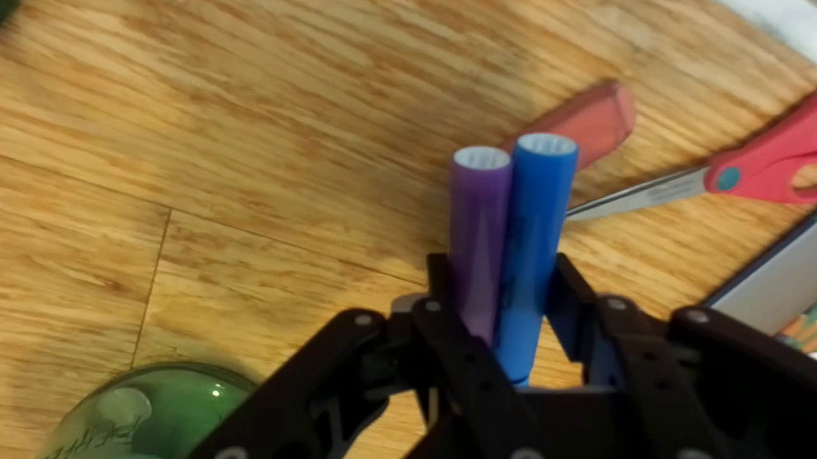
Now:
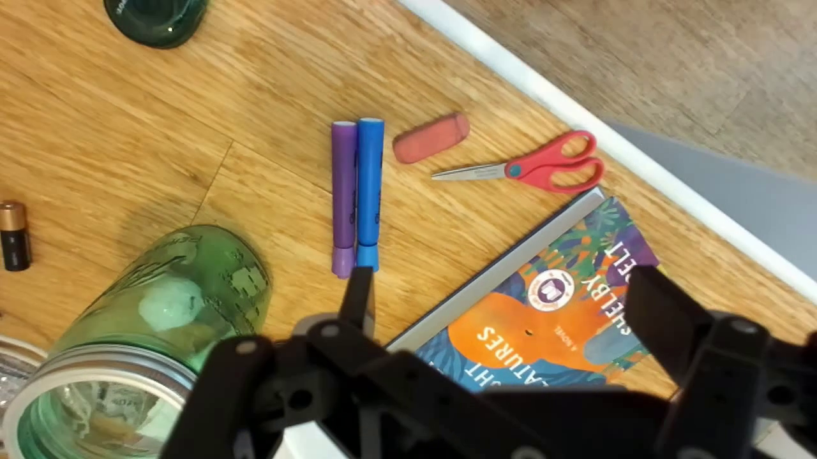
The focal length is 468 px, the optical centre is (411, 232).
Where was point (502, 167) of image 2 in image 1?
[700, 176]
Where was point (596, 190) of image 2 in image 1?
out of view
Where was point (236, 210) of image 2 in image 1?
[208, 326]
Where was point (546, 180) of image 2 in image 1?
[781, 185]
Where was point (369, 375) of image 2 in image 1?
on the gripper
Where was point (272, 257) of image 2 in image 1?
hidden
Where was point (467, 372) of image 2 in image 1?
out of view
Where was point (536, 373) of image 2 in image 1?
out of view
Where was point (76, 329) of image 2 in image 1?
out of view
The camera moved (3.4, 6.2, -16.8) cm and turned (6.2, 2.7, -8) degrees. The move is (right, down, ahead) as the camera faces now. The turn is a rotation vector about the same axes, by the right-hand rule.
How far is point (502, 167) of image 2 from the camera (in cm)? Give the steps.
Match in image 1: (700, 176)
Lens distortion: small
With the camera's turn undone = (700, 176) rotated by (-6.2, -2.7, 8) degrees = (671, 266)
Disparity in x = 671 - 502 = 169 px
Pixels from centre = 671 - 411 = 260 px
Depth = (focal length * move right - pixels from centre * move ahead) / disparity = (468 * 3.4 - 260 * (-16.8)) / 169 = (1591.2 - (-4368)) / 169 = 5959.2 / 169 = 35.3 cm
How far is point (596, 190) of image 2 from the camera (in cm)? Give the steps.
Match in image 1: out of view, so can't triangulate
Depth by eye ≈ 37.3 cm
